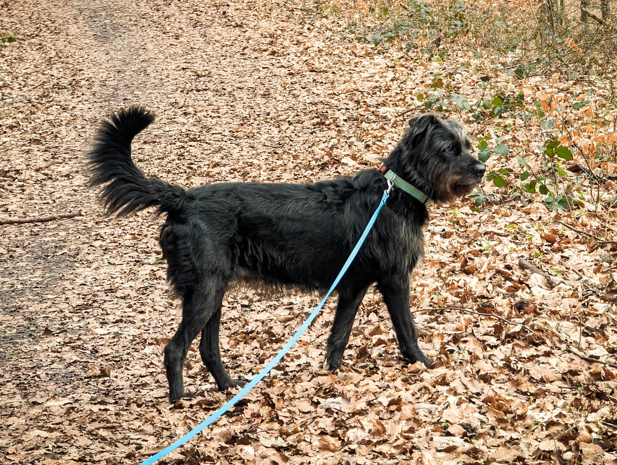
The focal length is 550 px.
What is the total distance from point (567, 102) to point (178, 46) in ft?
42.0

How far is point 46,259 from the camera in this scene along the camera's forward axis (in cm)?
848

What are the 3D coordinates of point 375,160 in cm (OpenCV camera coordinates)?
(115, -124, 936)

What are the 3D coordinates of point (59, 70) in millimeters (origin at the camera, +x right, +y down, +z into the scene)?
(-7765, -5041, 16876)

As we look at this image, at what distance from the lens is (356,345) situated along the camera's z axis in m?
5.79

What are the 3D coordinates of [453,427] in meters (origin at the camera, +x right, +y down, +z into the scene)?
(1.07, 1.44, 4.08)

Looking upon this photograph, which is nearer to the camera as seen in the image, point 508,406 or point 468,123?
point 508,406

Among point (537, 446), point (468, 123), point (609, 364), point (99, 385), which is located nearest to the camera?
point (537, 446)

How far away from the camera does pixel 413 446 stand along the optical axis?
395cm

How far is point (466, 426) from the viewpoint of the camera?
4.09 m

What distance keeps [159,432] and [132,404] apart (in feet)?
2.16

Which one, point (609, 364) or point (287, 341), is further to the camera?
point (287, 341)

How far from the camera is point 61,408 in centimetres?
509

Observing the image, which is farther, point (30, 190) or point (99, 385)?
point (30, 190)

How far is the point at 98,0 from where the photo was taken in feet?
76.5

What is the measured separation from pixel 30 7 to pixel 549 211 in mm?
22876

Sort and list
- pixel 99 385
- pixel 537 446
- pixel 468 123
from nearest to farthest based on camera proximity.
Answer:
pixel 537 446, pixel 99 385, pixel 468 123

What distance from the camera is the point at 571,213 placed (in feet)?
24.3

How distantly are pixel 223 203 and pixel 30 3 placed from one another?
23.0 meters

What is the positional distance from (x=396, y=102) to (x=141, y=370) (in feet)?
26.4

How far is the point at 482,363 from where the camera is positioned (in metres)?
4.91

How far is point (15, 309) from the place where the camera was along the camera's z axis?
7127mm

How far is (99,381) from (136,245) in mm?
3460
